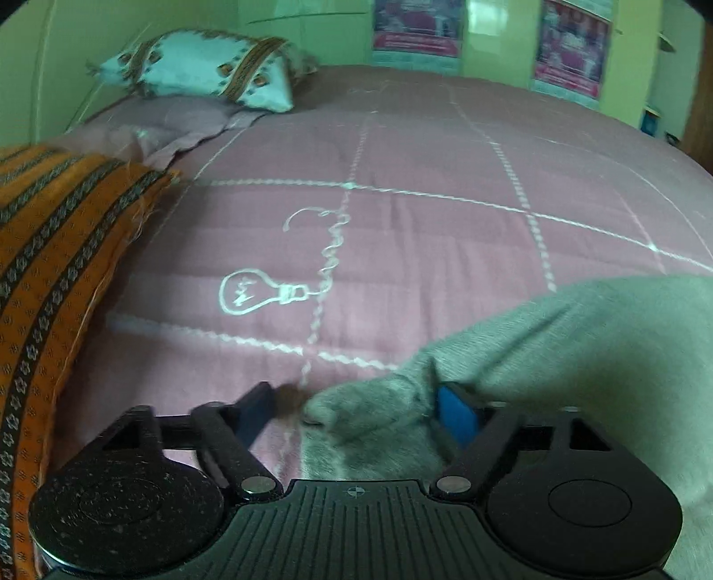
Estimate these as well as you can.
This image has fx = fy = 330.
Point to a stitched light-bulb motif.
(x=263, y=292)
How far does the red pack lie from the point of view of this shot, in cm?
can't see any red pack
